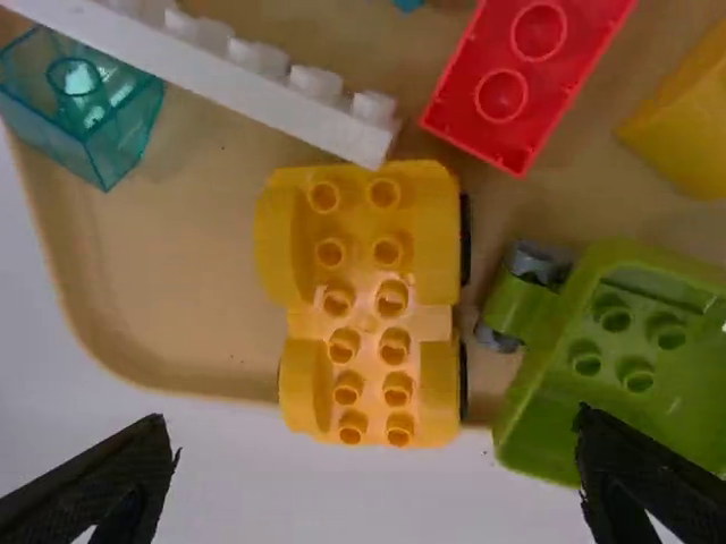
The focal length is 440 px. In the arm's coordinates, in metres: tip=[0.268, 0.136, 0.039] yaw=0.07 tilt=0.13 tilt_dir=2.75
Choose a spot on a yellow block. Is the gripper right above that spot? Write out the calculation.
Yellow block: at (359, 246)
Where the gripper would land: (390, 337)
Error right in the image ≈ -0.009 m
Error up in the image ≈ 0.028 m
Image right, in the arm's axes = (cos(yaw), sin(yaw)) = (cos(0.07), sin(0.07)) = (0.998, 0.070)
Image up, in the arm's axes = (-sin(yaw), cos(yaw)) = (-0.070, 0.998)
Move = error right × image right + error up × image up = -0.009 × (0.998, 0.070) + 0.028 × (-0.070, 0.998) = (-0.011, 0.027) m
New position = tip + move = (0.268, 0.136) + (-0.011, 0.027) = (0.257, 0.163) m
Distance to move = √((-0.011)² + 0.027²) = 0.029 m
Lined up (within 0.02 m)? 0.029 ≥ 0.02, so no
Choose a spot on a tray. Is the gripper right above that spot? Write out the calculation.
Tray: at (162, 297)
Where the gripper would land: (390, 337)
Error right in the image ≈ -0.090 m
Error up in the image ≈ -0.005 m (as if seen from straight overhead; perspective puts the point's pixel above the landing spot)
Image right, in the arm's axes = (cos(yaw), sin(yaw)) = (cos(0.07), sin(0.07)) = (0.998, 0.070)
Image up, in the arm's axes = (-sin(yaw), cos(yaw)) = (-0.070, 0.998)
Move = error right × image right + error up × image up = -0.090 × (0.998, 0.070) + (-0.005) × (-0.070, 0.998) = (-0.089, -0.011) m
New position = tip + move = (0.268, 0.136) + (-0.089, -0.011) = (0.179, 0.125) m
Distance to move = √((-0.089)² + (-0.011)²) = 0.090 m
Lined up (within 0.02 m)? 0.090 ≥ 0.02, so no
